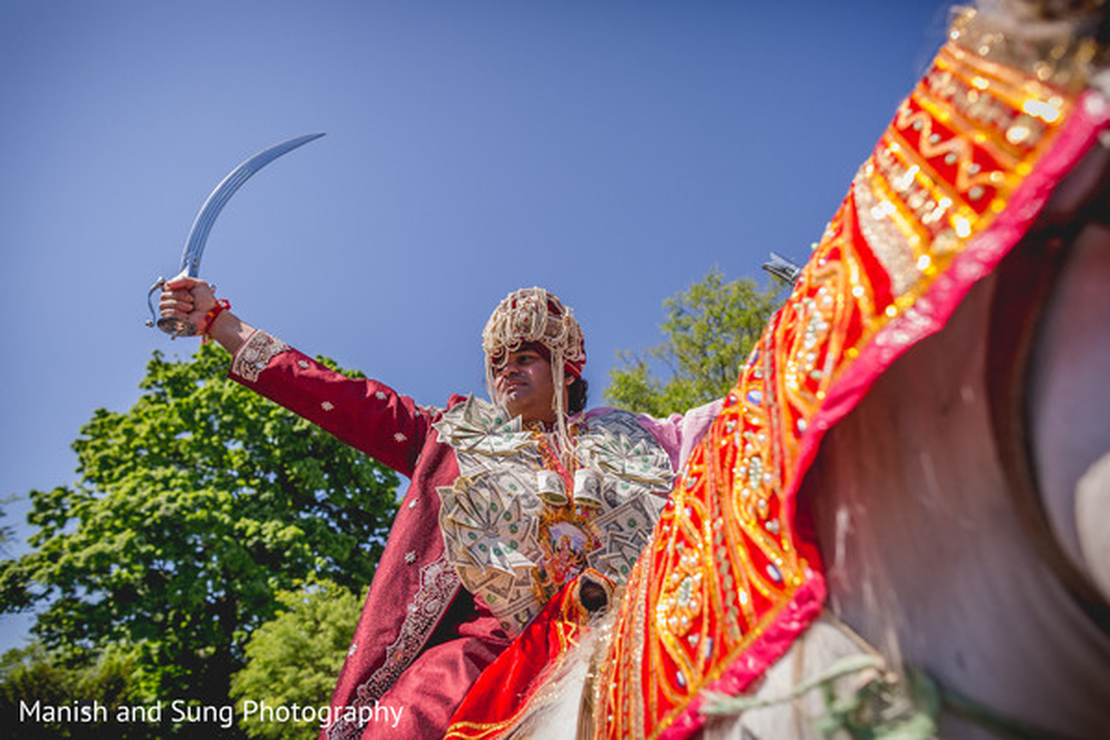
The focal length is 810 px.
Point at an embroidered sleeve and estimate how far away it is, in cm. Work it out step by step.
Location: (335, 400)
Endpoints: (237, 352), (422, 444)
Span in pixels = √((422 - 237)² + (444 - 352)²) = 207 px
True span ≈ 44.0 cm
Depth = focal length · true span / span in pixels = 810 · 44.0 / 207 = 172.2 cm
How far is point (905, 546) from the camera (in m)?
0.679
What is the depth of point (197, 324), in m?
1.710
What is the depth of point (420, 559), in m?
1.563
